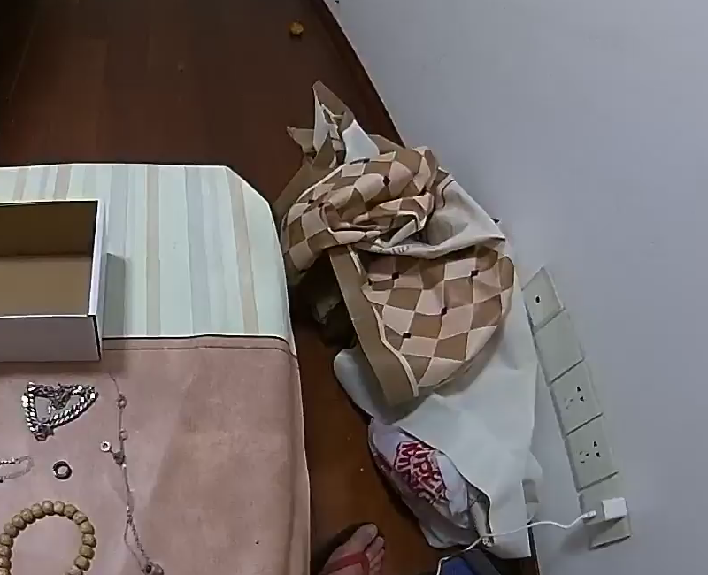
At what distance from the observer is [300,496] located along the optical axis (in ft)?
1.356

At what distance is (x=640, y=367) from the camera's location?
0.680 m

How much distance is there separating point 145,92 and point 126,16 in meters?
0.491

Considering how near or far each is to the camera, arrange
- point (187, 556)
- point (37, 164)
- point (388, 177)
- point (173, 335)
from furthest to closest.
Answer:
1. point (37, 164)
2. point (388, 177)
3. point (173, 335)
4. point (187, 556)

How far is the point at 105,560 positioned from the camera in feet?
1.033

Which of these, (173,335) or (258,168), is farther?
(258,168)

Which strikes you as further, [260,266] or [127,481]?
[260,266]

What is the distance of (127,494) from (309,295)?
2.016 ft

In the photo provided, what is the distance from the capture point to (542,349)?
0.869 meters

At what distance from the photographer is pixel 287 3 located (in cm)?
187.8

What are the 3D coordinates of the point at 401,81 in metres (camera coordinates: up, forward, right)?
(0.530, 1.345, 0.144)

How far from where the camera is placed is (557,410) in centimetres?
82.1

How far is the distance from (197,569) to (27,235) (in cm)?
32.0

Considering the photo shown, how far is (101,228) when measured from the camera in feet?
1.302

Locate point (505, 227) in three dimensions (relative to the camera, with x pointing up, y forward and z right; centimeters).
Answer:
(11.6, 97.8, 28.1)

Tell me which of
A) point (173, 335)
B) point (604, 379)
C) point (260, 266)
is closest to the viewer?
point (173, 335)

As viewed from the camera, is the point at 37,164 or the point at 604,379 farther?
the point at 37,164

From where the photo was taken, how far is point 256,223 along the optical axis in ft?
1.740

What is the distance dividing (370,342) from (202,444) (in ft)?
1.398

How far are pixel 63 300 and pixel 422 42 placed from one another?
3.549ft

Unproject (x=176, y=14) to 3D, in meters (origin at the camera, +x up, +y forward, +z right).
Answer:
(0.955, 1.630, -0.526)

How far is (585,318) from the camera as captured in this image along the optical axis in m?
0.788

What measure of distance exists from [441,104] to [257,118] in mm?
481
